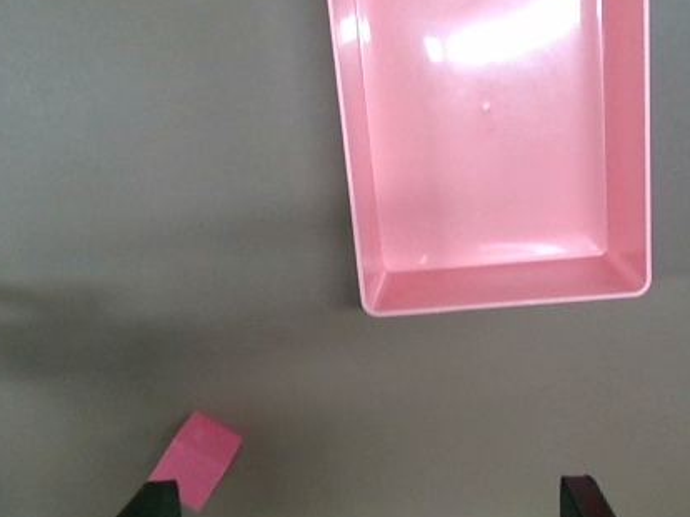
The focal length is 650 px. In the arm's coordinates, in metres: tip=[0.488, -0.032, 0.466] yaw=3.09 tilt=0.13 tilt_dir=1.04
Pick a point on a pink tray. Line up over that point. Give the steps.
Pink tray: at (485, 301)
Going straight down, the gripper lands at: (427, 198)
Error right in the picture ≈ 0.052 m
Error up in the picture ≈ -0.073 m
Picture right, in the arm's axes = (cos(yaw), sin(yaw)) = (cos(3.09), sin(3.09)) = (-0.999, 0.052)
Picture up, in the arm's axes = (-sin(yaw), cos(yaw)) = (-0.052, -0.999)
Move = error right × picture right + error up × picture up = 0.052 × (-0.999, 0.052) + (-0.073) × (-0.052, -0.999) = (-0.048, 0.076) m
Goal = tip + move = (0.488, -0.032) + (-0.048, 0.076) = (0.440, 0.044) m
Length of the move = √((-0.048)² + 0.076²) = 0.090 m
Lined up already (within 0.02 m)? 0.090 ≥ 0.02, so no
